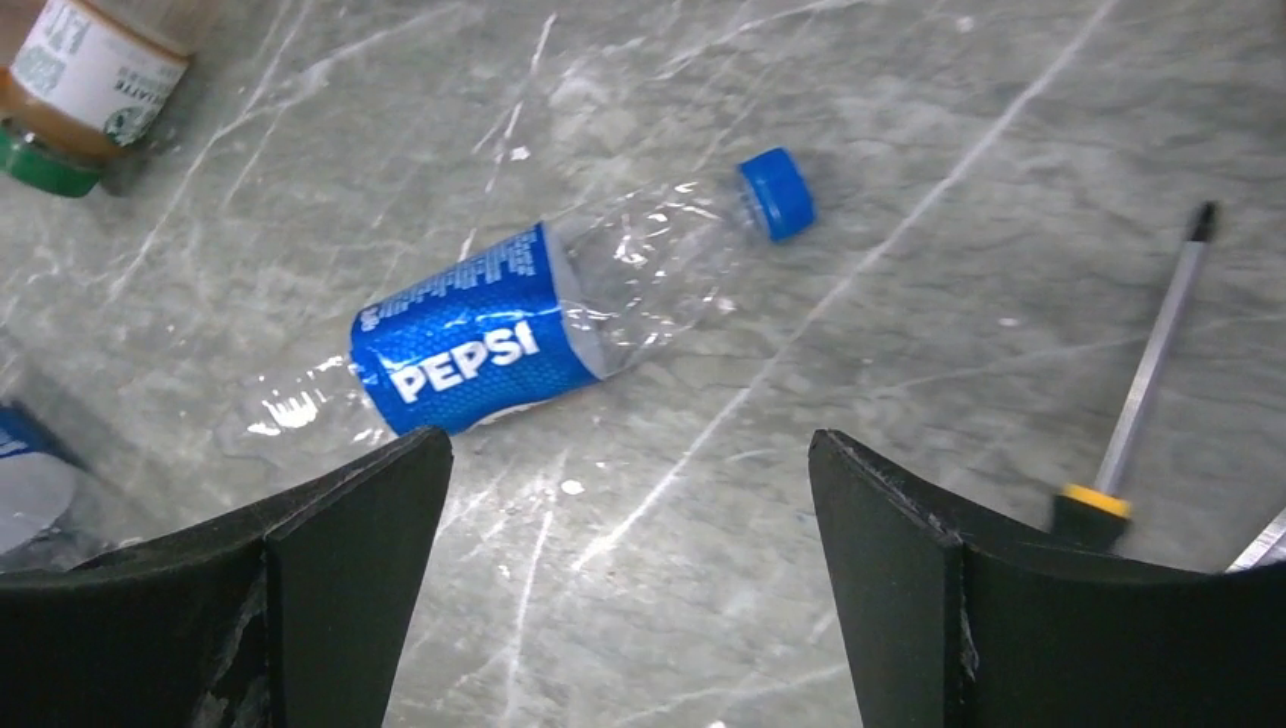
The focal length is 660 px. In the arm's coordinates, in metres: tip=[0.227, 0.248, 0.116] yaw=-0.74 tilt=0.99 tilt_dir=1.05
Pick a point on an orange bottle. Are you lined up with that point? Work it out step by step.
Orange bottle: pixel (105, 53)
Where the gripper would land if it went straight down: (728, 433)
Offset right in the image ≈ -0.275 m
Offset up in the image ≈ 0.172 m
Image right, in the arm's axes = (cos(yaw), sin(yaw)) = (cos(-0.74), sin(-0.74)) = (0.738, -0.674)
Image up, in the arm's axes = (-sin(yaw), cos(yaw)) = (0.674, 0.738)
Move = offset right · image right + offset up · image up = -0.275 · (0.738, -0.674) + 0.172 · (0.674, 0.738) = (-0.087, 0.312) m
New position = tip + move = (0.227, 0.248) + (-0.087, 0.312) = (0.140, 0.560) m
Distance to move = √((-0.087)² + 0.312²) = 0.324 m
Lined up (within 0.02 m)? 0.324 ≥ 0.02, so no
